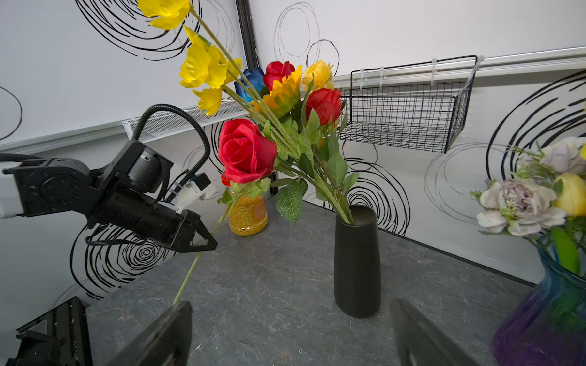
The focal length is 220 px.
Query: Please report the distance between the lens and the spot at pixel column 286, row 282. Give it in centimetres. Digits only.
Result: 55.4
Query: How far is the spot at pixel column 82, row 234 from where the picture was taken, in centimetres? Digits only.
Result: 58.0
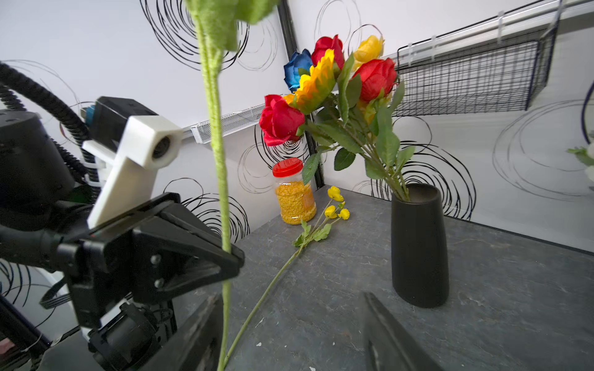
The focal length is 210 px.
Query: Please report the distance between the lens and the spot at pixel column 515, row 31. Give it in centimetres. Digits only.
Result: 36.9
Query: How far is the spot at pixel column 140, row 172 from where the picture was taken, in centimetres? Digits only.
Result: 16.2
